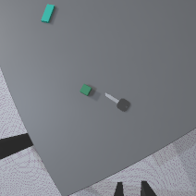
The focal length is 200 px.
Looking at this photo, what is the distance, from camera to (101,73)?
0.42 metres

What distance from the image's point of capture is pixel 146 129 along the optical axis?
1.342ft

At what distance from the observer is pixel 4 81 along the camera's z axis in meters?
1.35

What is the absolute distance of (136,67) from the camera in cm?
42.1

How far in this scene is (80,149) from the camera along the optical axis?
408 millimetres

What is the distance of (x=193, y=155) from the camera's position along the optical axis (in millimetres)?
1285

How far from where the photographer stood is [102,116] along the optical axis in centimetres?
41.3

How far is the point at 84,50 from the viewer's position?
16.75 inches

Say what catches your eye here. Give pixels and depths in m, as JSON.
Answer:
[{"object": "key", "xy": [119, 103], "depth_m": 0.412}, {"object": "block", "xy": [85, 90], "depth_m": 0.400}]
